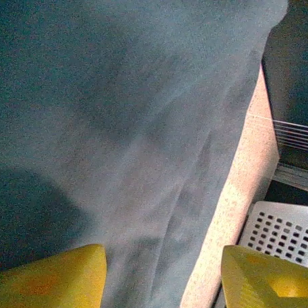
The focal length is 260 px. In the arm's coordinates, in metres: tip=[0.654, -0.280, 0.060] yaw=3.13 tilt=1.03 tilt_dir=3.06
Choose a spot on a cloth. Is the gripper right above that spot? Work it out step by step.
Cloth: at (113, 101)
Where the gripper would land: (97, 223)
Error right in the image ≈ 0.016 m
Error up in the image ≈ 0.047 m
Image right, in the arm's axes = (cos(yaw), sin(yaw)) = (cos(3.13), sin(3.13)) = (-1.000, 0.012)
Image up, in the arm's axes = (-sin(yaw), cos(yaw)) = (-0.012, -1.000)
Move = error right × image right + error up × image up = 0.016 × (-1.000, 0.012) + 0.047 × (-0.012, -1.000) = (-0.017, -0.047) m
New position = tip + move = (0.654, -0.280) + (-0.017, -0.047) = (0.637, -0.327) m
Distance to move = √((-0.017)² + (-0.047)²) = 0.050 m
Lined up (within 0.02 m)? 0.050 ≥ 0.02, so no
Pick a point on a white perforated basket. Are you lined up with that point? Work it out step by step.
White perforated basket: at (284, 229)
Where the gripper would land: (97, 223)
Error right in the image ≈ 0.284 m
Error up in the image ≈ -0.209 m
Image right, in the arm's axes = (cos(yaw), sin(yaw)) = (cos(3.13), sin(3.13)) = (-1.000, 0.012)
Image up, in the arm's axes = (-sin(yaw), cos(yaw)) = (-0.012, -1.000)
Move = error right × image right + error up × image up = 0.284 × (-1.000, 0.012) + (-0.209) × (-0.012, -1.000) = (-0.281, 0.212) m
New position = tip + move = (0.654, -0.280) + (-0.281, 0.212) = (0.373, -0.068) m
Distance to move = √((-0.281)² + 0.212²) = 0.352 m
Lined up (within 0.02 m)? 0.352 ≥ 0.02, so no
